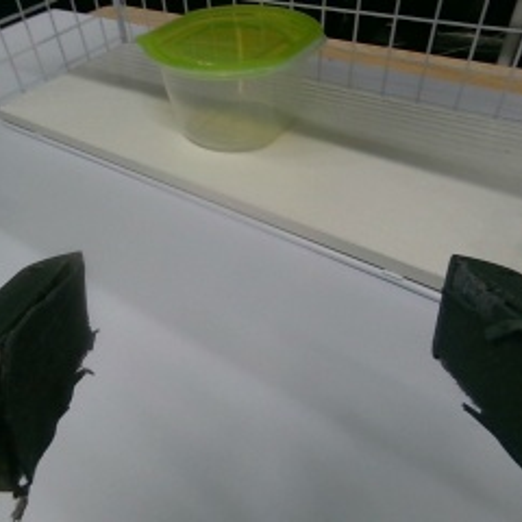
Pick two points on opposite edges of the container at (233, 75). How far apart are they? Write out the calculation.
True span ≈ 9.8 cm
Opposite edges: (171, 105), (323, 34)
Apparent span = √((323 − 171)² + (105 − 34)²) = 168 px
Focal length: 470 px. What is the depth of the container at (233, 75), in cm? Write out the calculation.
Distance = focal length × true span / apparent span = 470 × 9.8 / 168 = 27.4 cm
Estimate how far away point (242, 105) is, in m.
0.28
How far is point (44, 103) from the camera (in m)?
0.39
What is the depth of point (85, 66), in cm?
43.2
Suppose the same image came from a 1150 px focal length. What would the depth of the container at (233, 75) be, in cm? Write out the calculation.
Distance = focal length × true span / apparent span = 1150 × 9.8 / 168 = 67.1 cm
